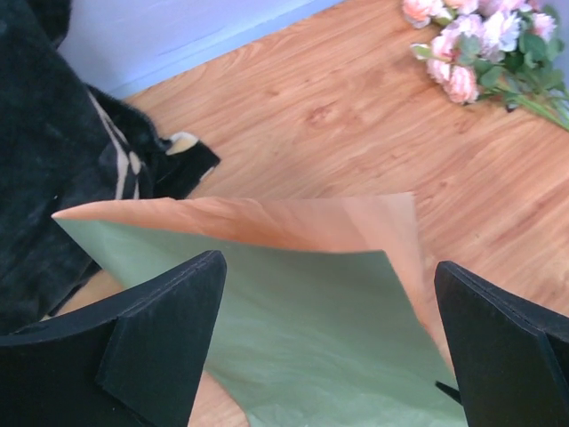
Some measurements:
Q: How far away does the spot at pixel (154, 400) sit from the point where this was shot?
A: It's about 10.5 centimeters away.
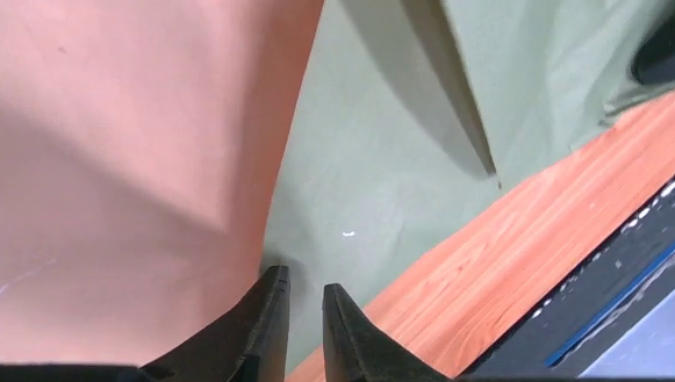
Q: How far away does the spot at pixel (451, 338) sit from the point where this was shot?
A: It's about 25.7 centimeters away.
